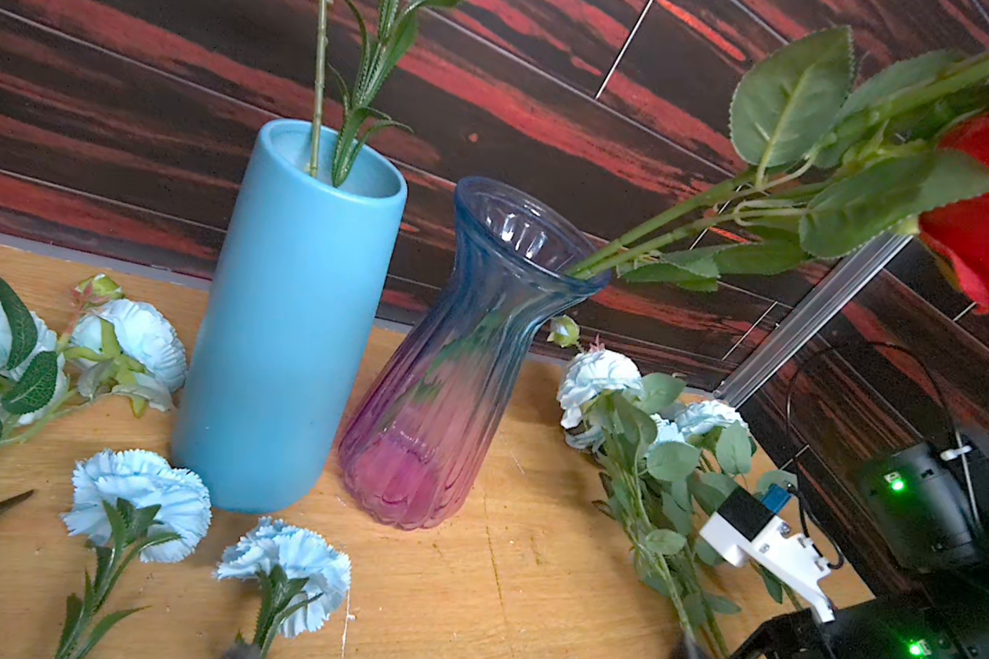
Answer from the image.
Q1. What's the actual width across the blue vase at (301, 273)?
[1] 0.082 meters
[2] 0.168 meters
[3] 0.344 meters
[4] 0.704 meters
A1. [1]

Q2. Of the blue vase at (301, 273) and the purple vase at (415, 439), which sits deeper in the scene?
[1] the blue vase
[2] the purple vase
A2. [2]

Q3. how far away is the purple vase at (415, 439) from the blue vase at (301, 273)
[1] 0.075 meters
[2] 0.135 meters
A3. [2]

